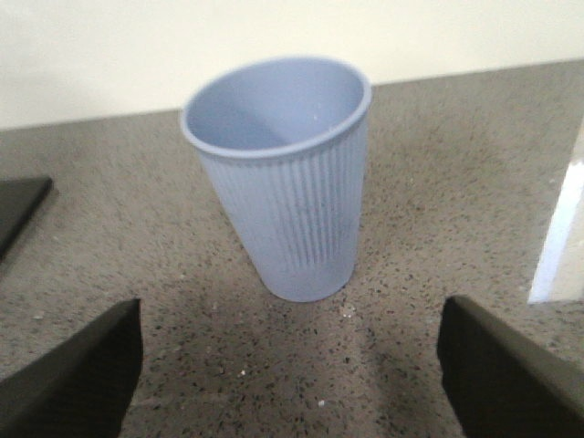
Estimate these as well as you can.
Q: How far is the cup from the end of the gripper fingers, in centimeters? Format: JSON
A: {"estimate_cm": 6.9}
